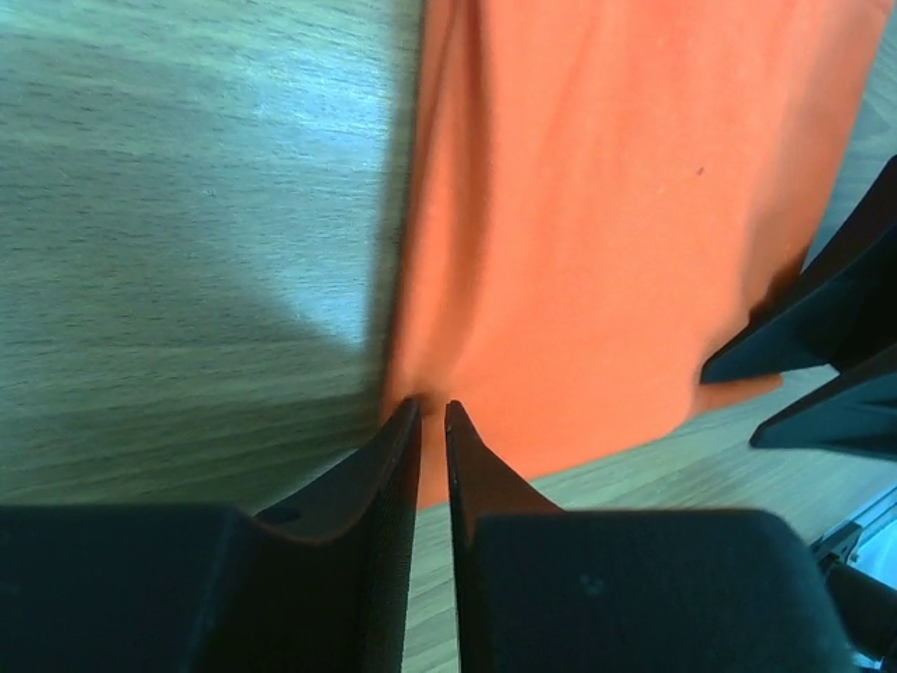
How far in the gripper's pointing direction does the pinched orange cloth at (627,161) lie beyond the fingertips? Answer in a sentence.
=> Looking down the gripper's axis, the fingertips are behind the pinched orange cloth at (627,161) by 7cm.
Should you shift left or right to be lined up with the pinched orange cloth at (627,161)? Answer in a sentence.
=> In this image, the pinched orange cloth at (627,161) sits on the gripper's right.
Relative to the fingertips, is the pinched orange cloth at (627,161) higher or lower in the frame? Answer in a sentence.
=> The pinched orange cloth at (627,161) is higher in the frame.
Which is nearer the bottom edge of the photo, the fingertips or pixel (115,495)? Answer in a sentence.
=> Pixel (115,495) is closer to the bottom edge than the fingertips.
